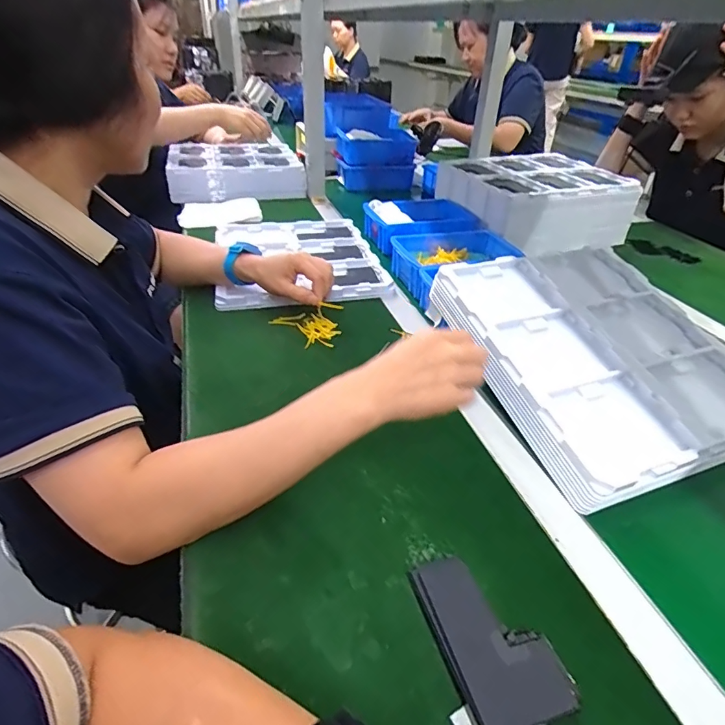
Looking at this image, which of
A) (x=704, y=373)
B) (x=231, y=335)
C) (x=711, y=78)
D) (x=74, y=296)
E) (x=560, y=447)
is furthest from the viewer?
(x=711, y=78)

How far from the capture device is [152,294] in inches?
23.16

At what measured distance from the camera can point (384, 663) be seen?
0.314 m

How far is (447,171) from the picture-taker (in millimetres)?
1005

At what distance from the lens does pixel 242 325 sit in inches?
25.24

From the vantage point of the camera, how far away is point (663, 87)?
2.972 ft

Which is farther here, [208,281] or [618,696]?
[208,281]

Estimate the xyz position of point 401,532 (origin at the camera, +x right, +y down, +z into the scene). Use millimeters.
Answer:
(34, 146, 394)

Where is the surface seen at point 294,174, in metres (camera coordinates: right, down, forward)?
(-0.163, -0.454, 1.103)

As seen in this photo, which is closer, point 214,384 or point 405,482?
point 405,482

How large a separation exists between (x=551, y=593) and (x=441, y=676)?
112mm

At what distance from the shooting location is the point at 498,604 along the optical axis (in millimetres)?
349

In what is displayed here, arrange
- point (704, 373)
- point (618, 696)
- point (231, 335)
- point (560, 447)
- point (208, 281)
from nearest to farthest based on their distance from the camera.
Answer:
point (618, 696), point (560, 447), point (704, 373), point (231, 335), point (208, 281)

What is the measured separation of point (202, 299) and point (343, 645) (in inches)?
20.84

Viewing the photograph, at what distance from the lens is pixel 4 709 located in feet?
0.649

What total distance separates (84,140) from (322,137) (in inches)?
30.25

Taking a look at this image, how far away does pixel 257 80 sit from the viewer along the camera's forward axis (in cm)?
239.2

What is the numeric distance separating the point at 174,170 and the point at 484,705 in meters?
1.058

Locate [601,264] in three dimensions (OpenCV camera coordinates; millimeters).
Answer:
(328, -135, 628)

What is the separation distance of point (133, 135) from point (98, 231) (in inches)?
4.80

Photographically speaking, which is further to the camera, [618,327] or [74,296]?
[618,327]

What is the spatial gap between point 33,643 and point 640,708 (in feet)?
1.201

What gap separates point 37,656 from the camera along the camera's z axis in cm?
23.1
